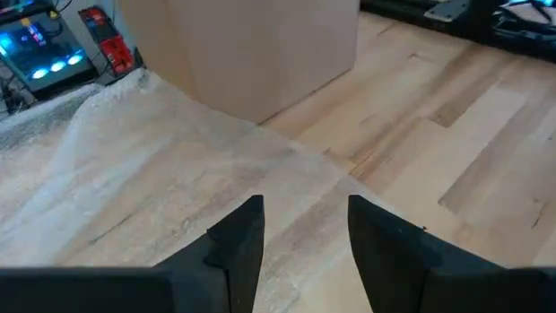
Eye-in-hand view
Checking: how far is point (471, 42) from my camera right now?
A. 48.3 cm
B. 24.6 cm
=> A.
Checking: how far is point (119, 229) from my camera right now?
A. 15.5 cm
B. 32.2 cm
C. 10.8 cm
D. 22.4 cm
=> B.
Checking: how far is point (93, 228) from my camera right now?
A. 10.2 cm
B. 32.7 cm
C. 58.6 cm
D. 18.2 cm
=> B.
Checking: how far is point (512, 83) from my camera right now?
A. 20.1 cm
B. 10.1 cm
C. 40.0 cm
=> C.
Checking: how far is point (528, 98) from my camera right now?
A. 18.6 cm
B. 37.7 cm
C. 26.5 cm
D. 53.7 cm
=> B.
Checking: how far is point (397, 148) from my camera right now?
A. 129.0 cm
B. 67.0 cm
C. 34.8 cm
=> C.
